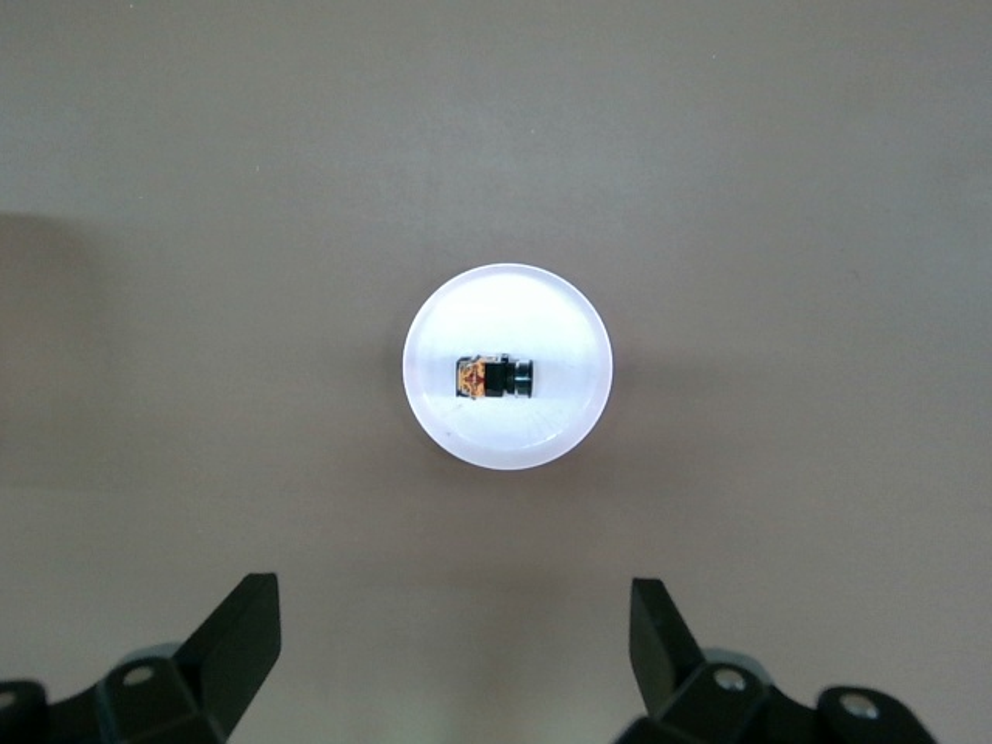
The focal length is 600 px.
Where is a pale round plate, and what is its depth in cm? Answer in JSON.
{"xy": [518, 310], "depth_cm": 53.4}
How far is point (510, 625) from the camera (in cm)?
59.3
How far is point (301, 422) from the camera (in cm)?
56.1
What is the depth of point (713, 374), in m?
0.542
